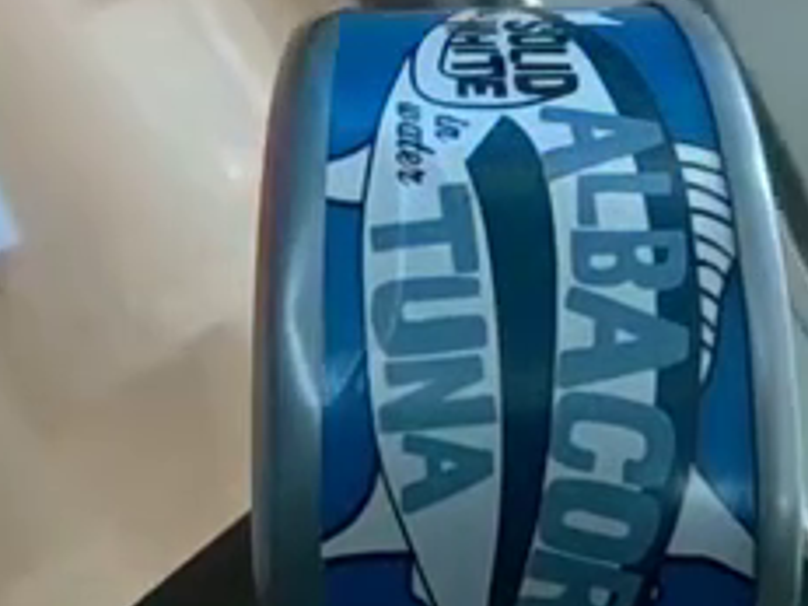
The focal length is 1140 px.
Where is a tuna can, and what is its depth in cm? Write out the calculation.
Pixel: (529, 415)
Edge pixels: (257, 472), (799, 472)
Size in pixels = 799 - 257 = 542 px
Real size ≈ 3.5 cm
Distance from the camera = focal length * real size / size in pixels = 1140 * 3.5 / 542 = 7.4 cm
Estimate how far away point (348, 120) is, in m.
0.08
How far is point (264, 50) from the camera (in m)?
0.21
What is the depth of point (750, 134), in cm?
8.2
